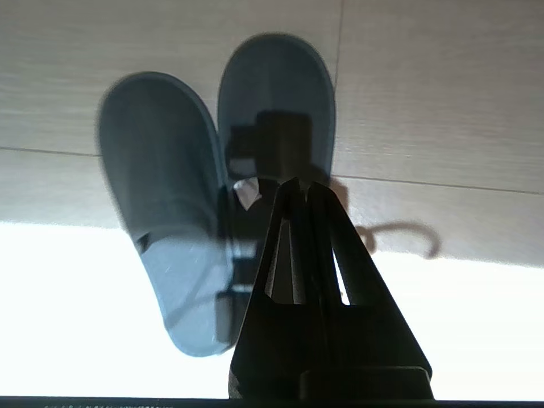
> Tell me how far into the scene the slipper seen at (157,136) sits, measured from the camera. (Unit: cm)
34.1 centimetres
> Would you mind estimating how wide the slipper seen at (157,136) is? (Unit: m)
0.096 metres
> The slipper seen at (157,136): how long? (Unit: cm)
27.5 centimetres
